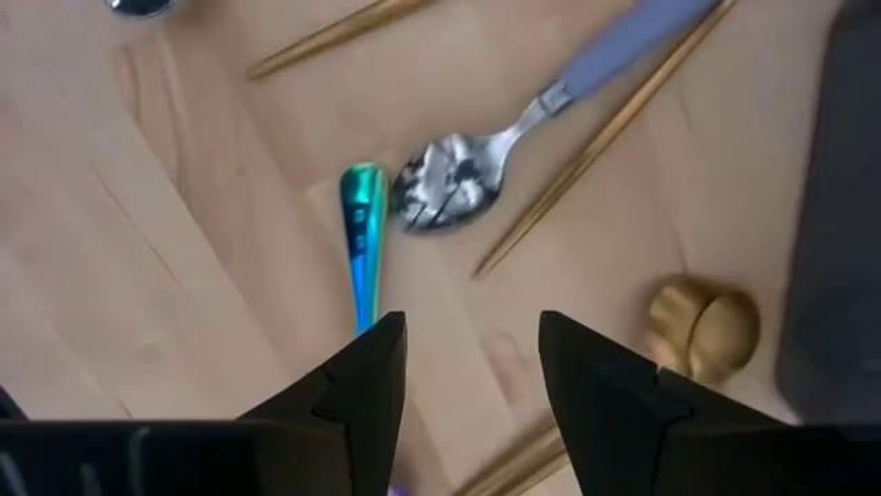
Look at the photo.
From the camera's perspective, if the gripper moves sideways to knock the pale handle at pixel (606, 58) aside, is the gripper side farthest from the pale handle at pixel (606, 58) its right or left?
Left

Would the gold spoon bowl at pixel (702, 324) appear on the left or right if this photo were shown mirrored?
Left

